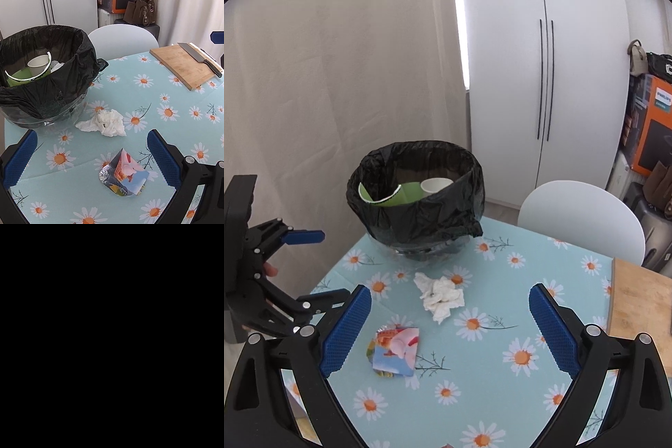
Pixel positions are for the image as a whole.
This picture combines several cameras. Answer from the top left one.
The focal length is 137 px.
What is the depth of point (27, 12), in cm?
100.6
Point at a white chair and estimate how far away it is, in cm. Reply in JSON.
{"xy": [123, 39], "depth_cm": 59.2}
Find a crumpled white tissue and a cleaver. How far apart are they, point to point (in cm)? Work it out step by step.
Crumpled white tissue: pixel (107, 123), depth ≈ 29.0 cm
Cleaver: pixel (201, 59), depth ≈ 48.1 cm
Gap in the image plane ≈ 53.4 cm
Depth gap = 48.1 - 29.0 = 19.1 cm
Straight-line distance = √(gap in the image plane² + depth gap²) = √(53.4² + 19.1²) = 56.7 cm
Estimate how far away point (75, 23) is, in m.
1.283
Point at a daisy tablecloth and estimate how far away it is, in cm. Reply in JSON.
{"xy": [159, 103], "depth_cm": 36.2}
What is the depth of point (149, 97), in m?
0.379
